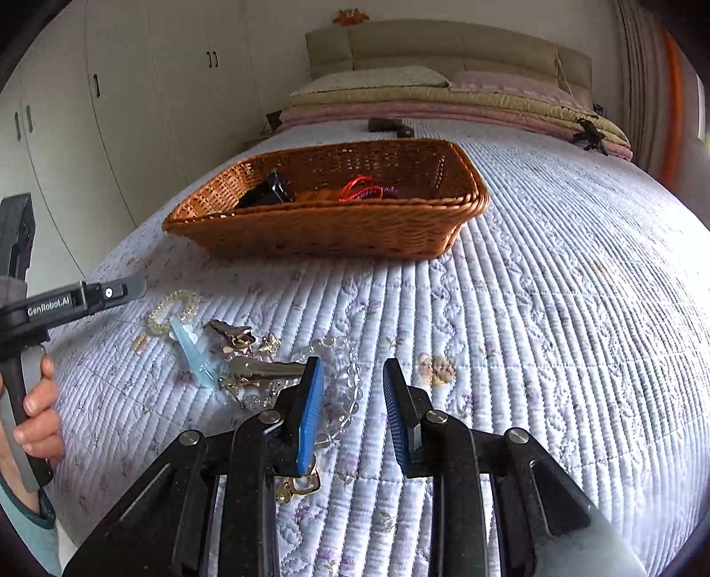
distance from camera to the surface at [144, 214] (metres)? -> 0.979 m, roughly.
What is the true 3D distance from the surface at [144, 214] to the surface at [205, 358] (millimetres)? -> Around 1288 mm, point to point.
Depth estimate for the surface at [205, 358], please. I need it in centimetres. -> It's roughly 16.8 cm from the lens.
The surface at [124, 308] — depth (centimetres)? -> Somewhere near 22.4 cm.
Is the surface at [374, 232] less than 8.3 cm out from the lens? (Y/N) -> N.
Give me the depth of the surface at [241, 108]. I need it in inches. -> The surface at [241, 108] sits about 57.6 in away.
